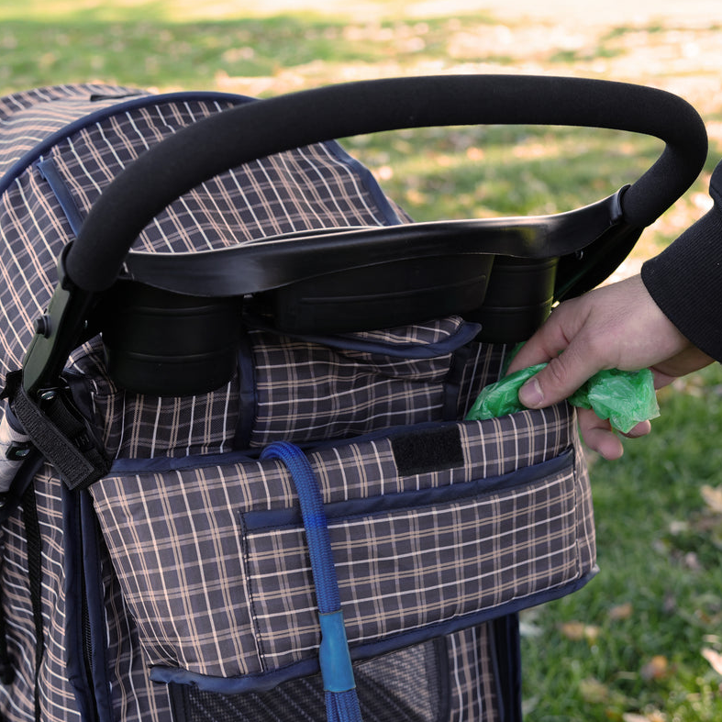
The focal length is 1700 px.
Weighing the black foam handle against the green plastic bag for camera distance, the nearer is the black foam handle.
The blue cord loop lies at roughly 118.5 cm from the camera.
